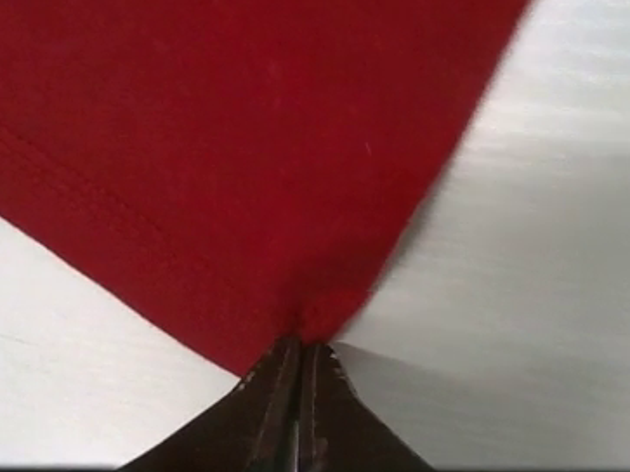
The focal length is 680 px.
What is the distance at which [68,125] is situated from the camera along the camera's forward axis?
158 millimetres

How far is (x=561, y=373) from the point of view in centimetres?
13.3

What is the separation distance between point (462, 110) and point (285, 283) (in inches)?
2.02

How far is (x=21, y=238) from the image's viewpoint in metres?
0.177

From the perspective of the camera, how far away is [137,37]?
0.145 m

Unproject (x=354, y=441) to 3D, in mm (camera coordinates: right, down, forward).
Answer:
(5, 28, 89)

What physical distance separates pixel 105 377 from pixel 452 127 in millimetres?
112

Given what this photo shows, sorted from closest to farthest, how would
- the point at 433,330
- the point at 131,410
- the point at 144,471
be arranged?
the point at 144,471 < the point at 433,330 < the point at 131,410

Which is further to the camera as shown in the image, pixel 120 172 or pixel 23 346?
pixel 23 346

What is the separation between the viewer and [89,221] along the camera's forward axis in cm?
16.3

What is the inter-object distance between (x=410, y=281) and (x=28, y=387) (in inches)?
4.65

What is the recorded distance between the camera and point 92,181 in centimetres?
16.0

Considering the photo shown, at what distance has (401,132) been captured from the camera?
130 millimetres

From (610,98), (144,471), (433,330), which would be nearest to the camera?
(144,471)

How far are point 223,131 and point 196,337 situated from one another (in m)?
0.050

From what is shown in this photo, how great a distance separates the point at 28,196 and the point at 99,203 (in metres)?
0.022

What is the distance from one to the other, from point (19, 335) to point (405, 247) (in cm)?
11.3

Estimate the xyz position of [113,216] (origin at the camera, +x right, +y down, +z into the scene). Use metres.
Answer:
(-0.047, -0.004, 0.160)

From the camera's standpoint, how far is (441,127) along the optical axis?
0.418ft

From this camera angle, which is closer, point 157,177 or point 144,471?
point 144,471

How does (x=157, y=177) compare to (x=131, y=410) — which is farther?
(x=131, y=410)

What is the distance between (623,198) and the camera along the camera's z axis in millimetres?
120

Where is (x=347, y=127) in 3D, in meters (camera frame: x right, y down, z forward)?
(0.006, -0.021, 0.133)
